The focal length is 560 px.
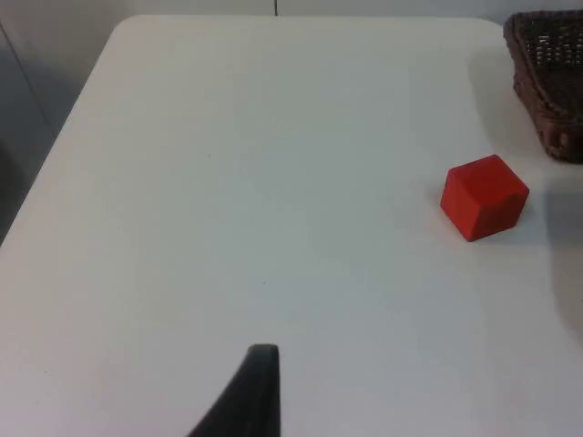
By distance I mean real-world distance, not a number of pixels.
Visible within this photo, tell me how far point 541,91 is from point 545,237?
134 mm

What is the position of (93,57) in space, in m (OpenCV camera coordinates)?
(-0.296, -0.251, 0.827)

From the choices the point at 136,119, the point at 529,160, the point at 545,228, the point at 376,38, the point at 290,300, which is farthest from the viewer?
the point at 376,38

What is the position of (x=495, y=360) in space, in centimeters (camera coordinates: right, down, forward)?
(15.1, 10.0, 42.4)

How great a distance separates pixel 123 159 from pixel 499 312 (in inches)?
15.33

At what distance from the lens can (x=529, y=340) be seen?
434 millimetres

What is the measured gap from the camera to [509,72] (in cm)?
65.8

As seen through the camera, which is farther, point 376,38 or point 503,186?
point 376,38

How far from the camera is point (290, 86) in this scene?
65.4 cm

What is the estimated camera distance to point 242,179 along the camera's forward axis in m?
0.556

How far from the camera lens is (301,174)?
55.9 cm

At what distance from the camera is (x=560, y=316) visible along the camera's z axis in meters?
0.448

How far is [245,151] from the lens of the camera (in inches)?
22.93

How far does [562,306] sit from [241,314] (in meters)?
0.258

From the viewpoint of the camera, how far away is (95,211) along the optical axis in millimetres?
532

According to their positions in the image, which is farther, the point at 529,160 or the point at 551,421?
the point at 529,160

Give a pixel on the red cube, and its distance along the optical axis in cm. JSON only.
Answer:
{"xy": [483, 197], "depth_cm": 46.5}

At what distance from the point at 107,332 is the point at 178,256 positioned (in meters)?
0.088
